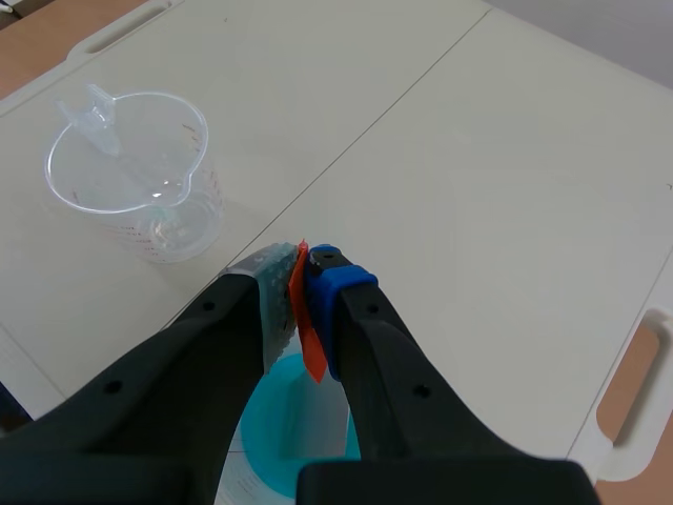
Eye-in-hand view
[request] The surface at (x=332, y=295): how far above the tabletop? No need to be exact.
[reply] Approximately 19 centimetres
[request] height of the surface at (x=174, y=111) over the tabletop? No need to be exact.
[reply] Approximately 7 centimetres
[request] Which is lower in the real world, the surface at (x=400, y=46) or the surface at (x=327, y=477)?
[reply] The surface at (x=400, y=46)
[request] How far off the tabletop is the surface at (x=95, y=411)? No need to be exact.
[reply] Approximately 22 centimetres
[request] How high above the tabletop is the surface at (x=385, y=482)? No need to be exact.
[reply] Approximately 23 centimetres
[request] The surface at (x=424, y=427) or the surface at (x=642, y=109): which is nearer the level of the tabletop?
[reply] The surface at (x=642, y=109)
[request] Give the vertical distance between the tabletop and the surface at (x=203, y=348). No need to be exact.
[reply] Approximately 20 centimetres
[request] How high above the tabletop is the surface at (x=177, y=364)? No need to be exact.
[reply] Approximately 21 centimetres
